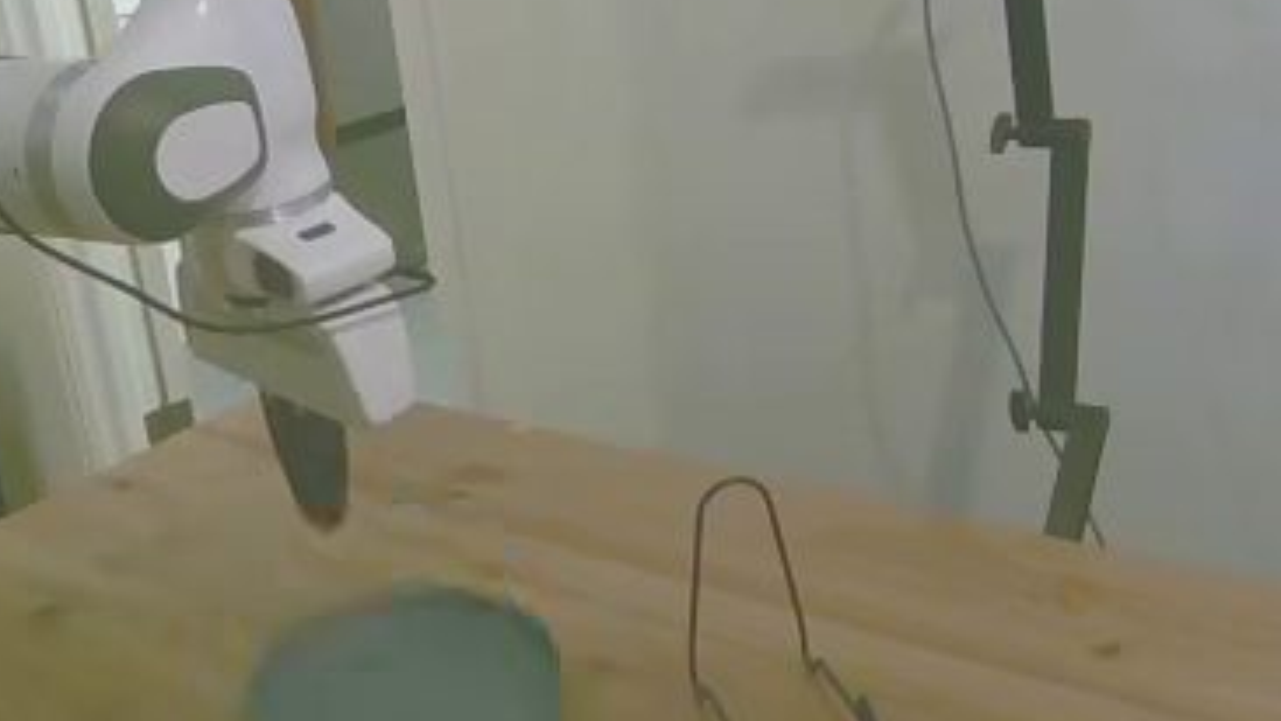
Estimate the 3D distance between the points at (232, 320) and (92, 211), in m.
0.180
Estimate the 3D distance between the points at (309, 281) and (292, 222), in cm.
4.9
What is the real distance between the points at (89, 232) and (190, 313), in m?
0.192
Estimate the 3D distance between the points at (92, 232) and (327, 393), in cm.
16.5
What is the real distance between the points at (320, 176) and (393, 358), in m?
0.112
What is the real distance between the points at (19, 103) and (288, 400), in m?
0.244
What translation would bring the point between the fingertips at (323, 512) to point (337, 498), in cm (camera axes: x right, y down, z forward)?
1.0, -1.1, -0.9
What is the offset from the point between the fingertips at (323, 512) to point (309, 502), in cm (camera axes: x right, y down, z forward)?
-0.7, -1.0, -1.4
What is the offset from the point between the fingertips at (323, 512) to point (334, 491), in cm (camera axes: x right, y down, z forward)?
0.8, -1.6, -1.3
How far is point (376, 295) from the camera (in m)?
0.754
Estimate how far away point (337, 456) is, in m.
0.844
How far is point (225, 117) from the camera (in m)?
0.692
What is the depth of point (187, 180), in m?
0.678
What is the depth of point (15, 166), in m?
0.684
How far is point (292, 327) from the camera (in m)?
0.784
